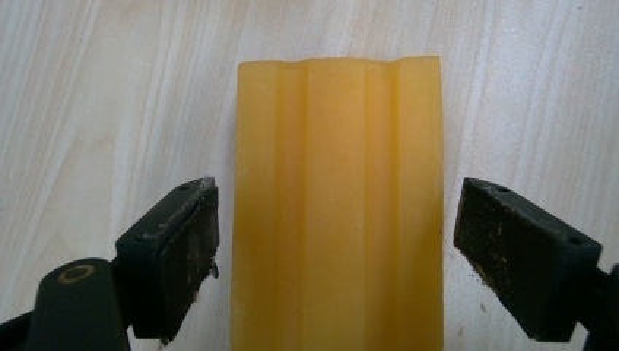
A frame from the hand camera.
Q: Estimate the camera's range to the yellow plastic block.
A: 104 mm.
